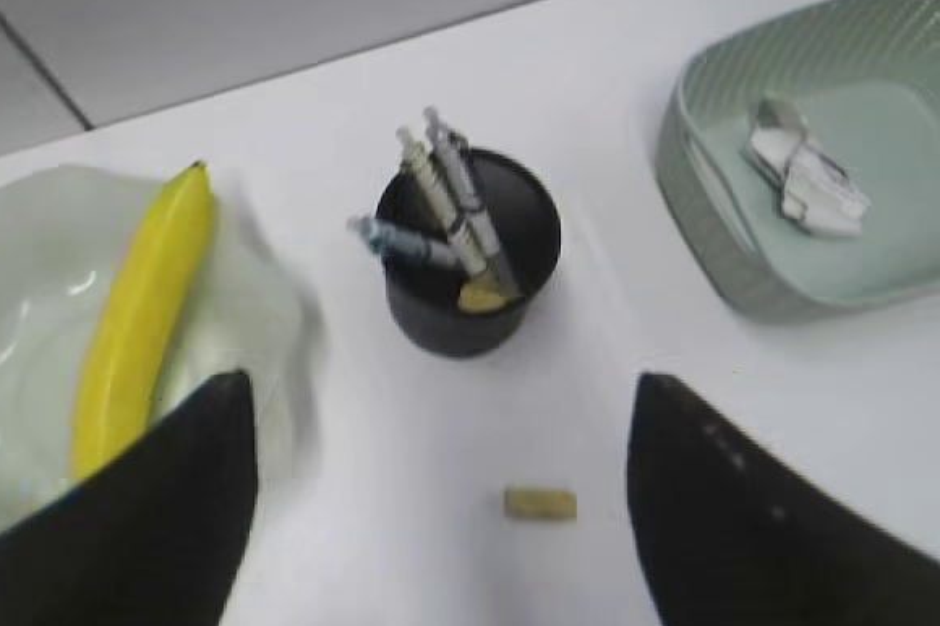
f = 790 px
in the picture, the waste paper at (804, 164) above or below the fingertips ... above
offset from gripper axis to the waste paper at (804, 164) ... 20.6 centimeters right and 5.7 centimeters down
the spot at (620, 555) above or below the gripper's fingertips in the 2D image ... below
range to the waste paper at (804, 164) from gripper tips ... 38.9 centimeters
